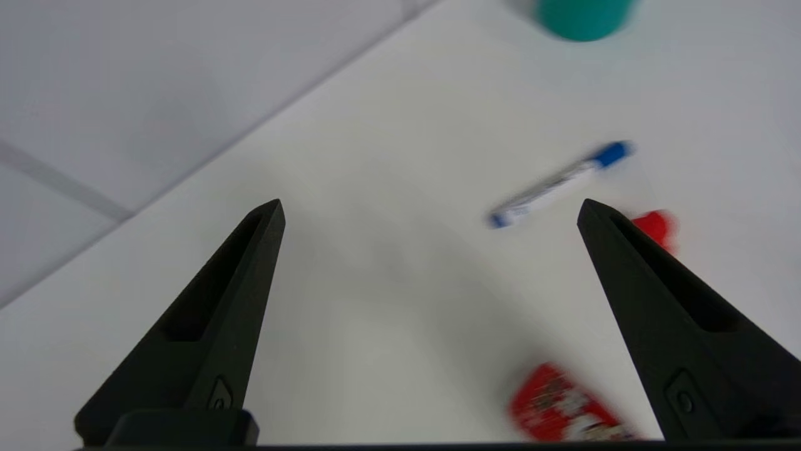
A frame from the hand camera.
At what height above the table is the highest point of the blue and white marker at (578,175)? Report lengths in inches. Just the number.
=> 0.7
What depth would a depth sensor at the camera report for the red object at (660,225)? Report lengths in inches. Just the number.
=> 12.7
